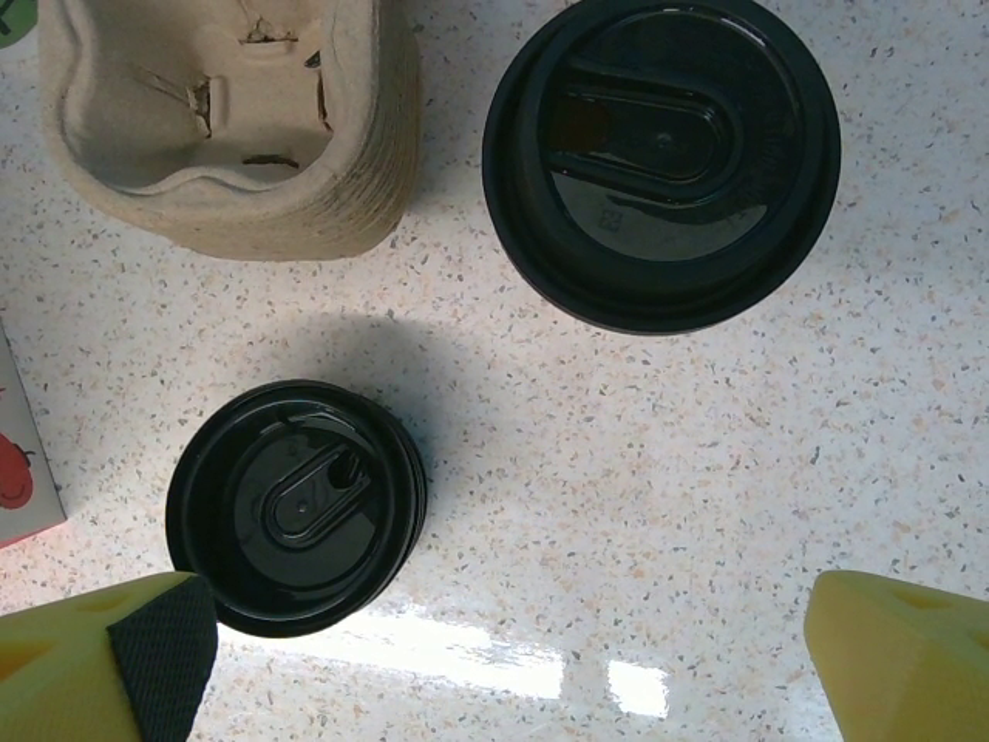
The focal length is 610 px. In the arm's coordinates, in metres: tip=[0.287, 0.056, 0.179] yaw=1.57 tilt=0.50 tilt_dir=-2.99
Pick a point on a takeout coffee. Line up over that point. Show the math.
Takeout coffee: at (662, 155)
Going straight down, the gripper lands at: (536, 471)
Error right in the image ≈ 0.034 m
Error up in the image ≈ 0.088 m
Image right, in the arm's axes = (cos(yaw), sin(yaw)) = (cos(1.57), sin(1.57)) = (0.001, 1.000)
Image up, in the arm's axes = (-sin(yaw), cos(yaw)) = (-1.000, 0.001)
Move = error right × image right + error up × image up = 0.034 × (0.001, 1.000) + 0.088 × (-1.000, 0.001) = (-0.088, 0.034) m
Target = tip + move = (0.287, 0.056) + (-0.088, 0.034) = (0.199, 0.090) m
Length of the move = √((-0.088)² + 0.034²) = 0.094 m
Lined up before moving (within 0.02 m)? 0.094 ≥ 0.02, so no
